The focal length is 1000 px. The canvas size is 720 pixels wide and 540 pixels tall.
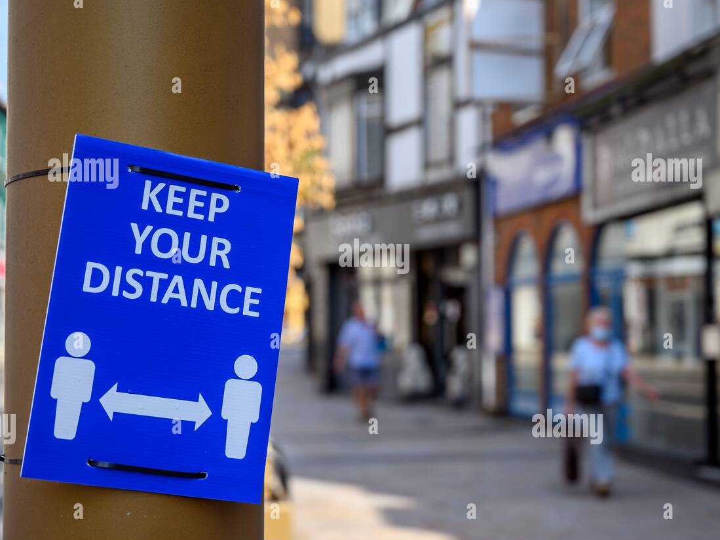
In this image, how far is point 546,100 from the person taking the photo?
1520 cm

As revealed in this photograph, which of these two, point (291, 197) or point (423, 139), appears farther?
point (423, 139)

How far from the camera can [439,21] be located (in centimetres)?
1953

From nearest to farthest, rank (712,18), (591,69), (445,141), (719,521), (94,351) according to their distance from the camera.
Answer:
(94,351), (719,521), (712,18), (591,69), (445,141)

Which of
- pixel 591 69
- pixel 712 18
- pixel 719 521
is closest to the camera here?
pixel 719 521

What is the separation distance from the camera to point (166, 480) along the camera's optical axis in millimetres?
1687

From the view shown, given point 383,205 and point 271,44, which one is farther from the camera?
point 383,205

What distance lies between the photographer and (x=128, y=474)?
5.47 feet

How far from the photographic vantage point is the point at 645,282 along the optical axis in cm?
1218

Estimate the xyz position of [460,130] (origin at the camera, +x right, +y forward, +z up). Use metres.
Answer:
(1.89, 18.71, 2.61)

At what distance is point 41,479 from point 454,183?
17.4m

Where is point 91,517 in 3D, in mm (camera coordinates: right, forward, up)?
(-453, 1682, -417)

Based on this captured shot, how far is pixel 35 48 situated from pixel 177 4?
260 millimetres

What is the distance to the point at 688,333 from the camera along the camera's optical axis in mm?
11196

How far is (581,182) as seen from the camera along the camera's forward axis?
14.0 metres

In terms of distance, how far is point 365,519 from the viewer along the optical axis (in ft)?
27.1

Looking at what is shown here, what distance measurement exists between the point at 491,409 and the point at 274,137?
10.7 meters

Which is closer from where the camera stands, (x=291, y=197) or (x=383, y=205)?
(x=291, y=197)

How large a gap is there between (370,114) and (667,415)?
1257 cm

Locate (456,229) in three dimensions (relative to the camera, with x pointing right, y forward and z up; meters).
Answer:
(1.82, 18.74, 0.76)

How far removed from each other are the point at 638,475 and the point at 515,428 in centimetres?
479

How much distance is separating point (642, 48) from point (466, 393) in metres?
8.21

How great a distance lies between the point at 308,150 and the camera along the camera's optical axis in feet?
25.7
